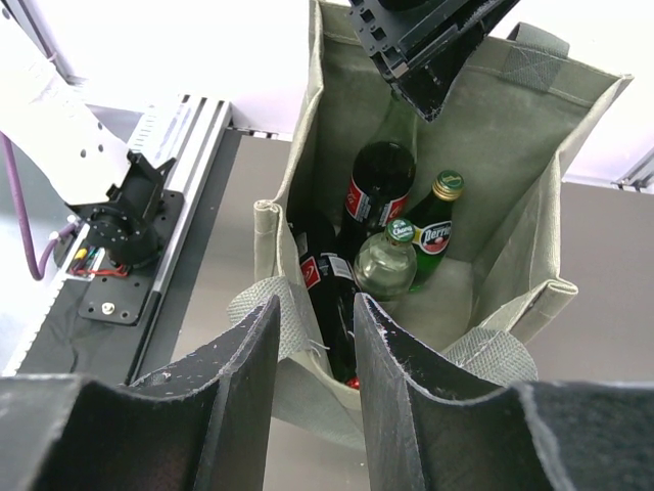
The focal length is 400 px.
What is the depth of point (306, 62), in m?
0.608
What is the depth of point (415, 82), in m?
0.272
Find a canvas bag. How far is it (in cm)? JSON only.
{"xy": [523, 107], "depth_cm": 33.1}
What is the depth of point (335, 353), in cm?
32.7
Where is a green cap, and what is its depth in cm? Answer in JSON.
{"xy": [401, 230], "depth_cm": 36.7}
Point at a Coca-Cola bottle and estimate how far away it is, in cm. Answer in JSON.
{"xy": [384, 164], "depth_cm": 37.7}
